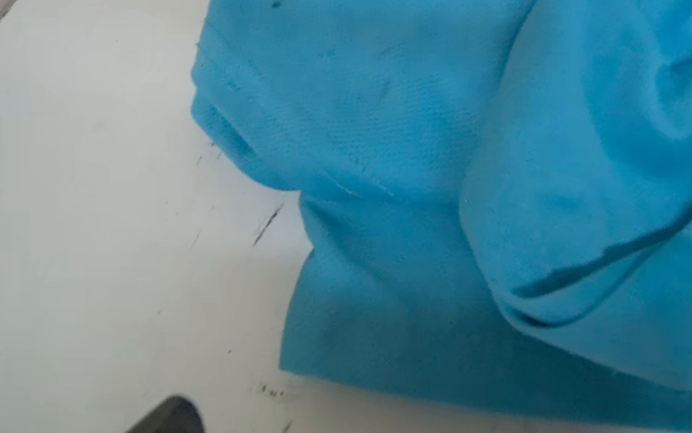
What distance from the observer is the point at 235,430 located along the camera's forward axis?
16.4cm

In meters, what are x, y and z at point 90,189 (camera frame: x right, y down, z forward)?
(-0.080, -0.011, 0.210)

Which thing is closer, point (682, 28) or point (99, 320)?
point (682, 28)

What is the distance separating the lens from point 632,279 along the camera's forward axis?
0.410ft

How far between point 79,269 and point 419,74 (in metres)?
0.116

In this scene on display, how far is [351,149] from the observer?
0.531ft

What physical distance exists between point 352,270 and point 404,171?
0.031m

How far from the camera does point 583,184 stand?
0.123 m

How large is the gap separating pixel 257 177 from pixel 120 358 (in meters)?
0.056

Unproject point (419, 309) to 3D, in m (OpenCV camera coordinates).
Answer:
(0.021, 0.023, 0.157)

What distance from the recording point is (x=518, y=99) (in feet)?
0.416

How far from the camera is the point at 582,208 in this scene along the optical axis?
0.123 meters

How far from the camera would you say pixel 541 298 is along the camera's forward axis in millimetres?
123

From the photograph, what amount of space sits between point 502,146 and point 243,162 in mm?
90

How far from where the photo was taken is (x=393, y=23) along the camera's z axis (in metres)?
0.164

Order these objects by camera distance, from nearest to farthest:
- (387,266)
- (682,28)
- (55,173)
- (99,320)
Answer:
(682,28) → (387,266) → (99,320) → (55,173)

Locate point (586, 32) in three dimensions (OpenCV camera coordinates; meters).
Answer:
(0.057, -0.041, 0.122)

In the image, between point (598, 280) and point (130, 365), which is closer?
point (598, 280)

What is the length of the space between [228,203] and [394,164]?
6.1 cm

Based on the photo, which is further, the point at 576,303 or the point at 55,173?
the point at 55,173

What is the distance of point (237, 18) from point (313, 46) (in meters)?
0.039

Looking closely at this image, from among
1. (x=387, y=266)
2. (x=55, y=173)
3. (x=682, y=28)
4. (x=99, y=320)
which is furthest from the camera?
(x=55, y=173)

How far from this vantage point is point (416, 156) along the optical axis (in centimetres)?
15.3
